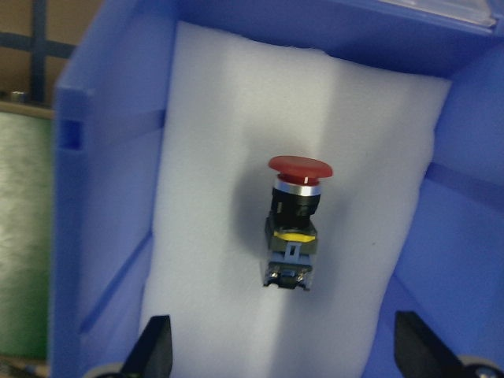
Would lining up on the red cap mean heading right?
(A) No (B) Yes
B
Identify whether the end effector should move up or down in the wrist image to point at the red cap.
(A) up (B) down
A
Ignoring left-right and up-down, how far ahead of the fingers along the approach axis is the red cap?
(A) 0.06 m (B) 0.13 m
A
